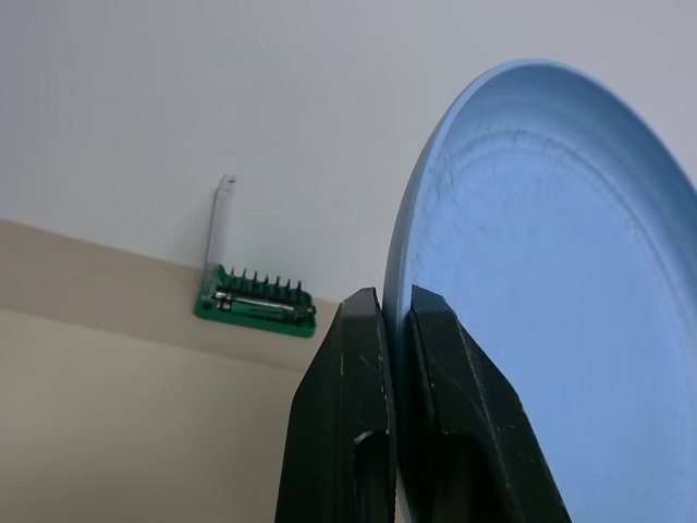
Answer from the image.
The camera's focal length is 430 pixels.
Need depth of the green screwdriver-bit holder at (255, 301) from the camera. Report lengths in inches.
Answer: 22.5 inches.
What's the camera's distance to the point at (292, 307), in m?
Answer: 0.582 meters.
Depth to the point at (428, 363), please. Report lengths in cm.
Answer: 6.9 centimeters.
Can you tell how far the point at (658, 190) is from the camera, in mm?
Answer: 196 millimeters.
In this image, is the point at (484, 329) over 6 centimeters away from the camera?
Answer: Yep.
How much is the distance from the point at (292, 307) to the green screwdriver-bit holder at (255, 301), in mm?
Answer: 50 millimeters.
